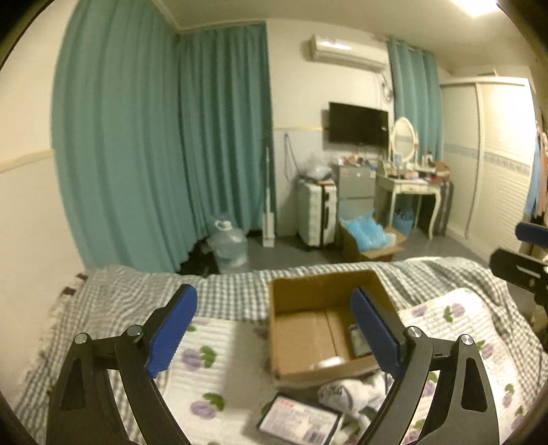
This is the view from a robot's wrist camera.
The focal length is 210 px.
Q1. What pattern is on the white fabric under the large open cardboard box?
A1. Purple flowers with green leaves

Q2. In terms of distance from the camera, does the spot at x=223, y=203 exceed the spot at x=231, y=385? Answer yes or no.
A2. yes

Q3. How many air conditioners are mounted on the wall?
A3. There is one air conditioner on the wall.

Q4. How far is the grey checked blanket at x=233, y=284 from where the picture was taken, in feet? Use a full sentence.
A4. The grey checked blanket at x=233, y=284 is at a depth of 1.8ft.

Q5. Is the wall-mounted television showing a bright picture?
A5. No, its screen is dark.

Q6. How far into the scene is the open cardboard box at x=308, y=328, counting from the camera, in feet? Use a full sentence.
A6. Along the camera's viewing axis, the open cardboard box at x=308, y=328 is 1.3ft out.

